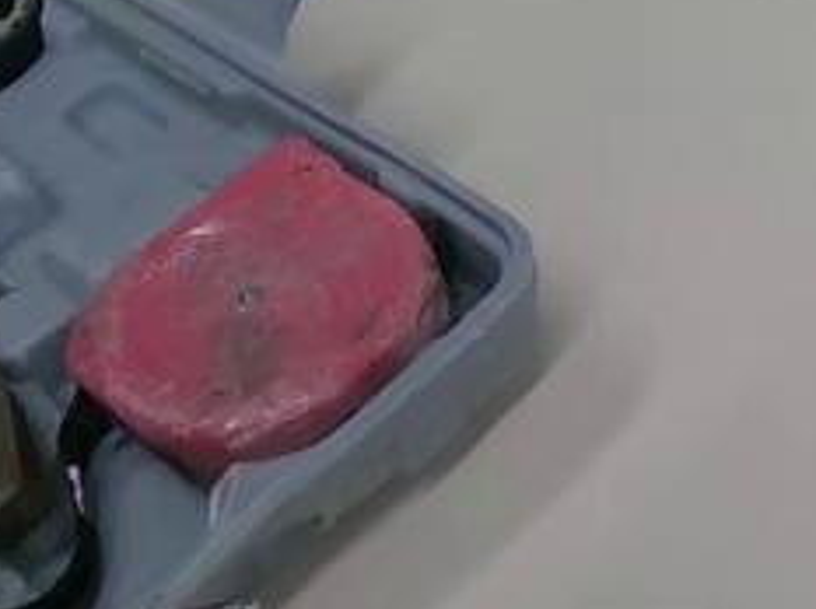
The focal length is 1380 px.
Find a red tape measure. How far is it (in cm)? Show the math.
Pixel: (250, 306)
Endpoints: (133, 437), (389, 198)
Size in pixels = sqrt((389 - 133)^2 + (437 - 198)^2) = 350 px
Actual size ≈ 5.7 cm
Distance from the camera = focal length * actual size / size in pixels = 1380 * 5.7 / 350 = 22.5 cm
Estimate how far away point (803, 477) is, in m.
0.20
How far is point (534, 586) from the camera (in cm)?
20.2
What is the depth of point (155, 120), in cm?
26.3
